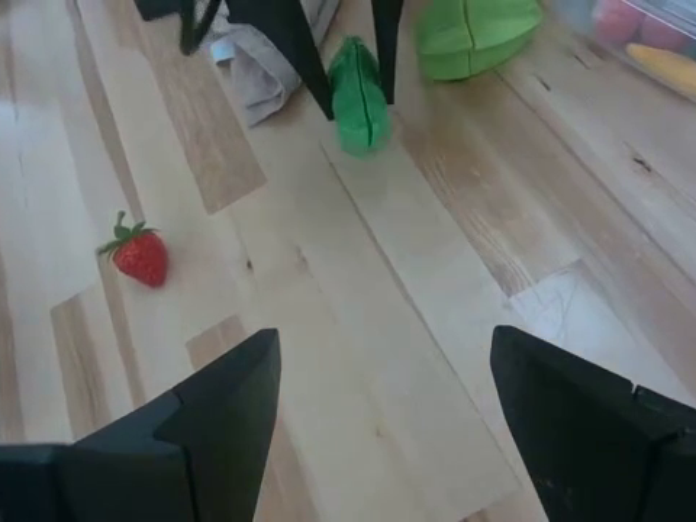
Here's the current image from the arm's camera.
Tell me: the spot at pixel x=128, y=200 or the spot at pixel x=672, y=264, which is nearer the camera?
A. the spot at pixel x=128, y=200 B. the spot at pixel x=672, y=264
B

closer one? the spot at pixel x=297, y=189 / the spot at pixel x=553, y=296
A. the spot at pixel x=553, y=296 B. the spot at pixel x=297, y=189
A

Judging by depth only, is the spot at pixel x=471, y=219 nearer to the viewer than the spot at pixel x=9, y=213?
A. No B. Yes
B

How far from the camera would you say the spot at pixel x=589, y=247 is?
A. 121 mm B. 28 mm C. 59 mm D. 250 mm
D

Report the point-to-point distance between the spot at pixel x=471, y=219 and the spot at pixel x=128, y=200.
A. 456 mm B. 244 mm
B

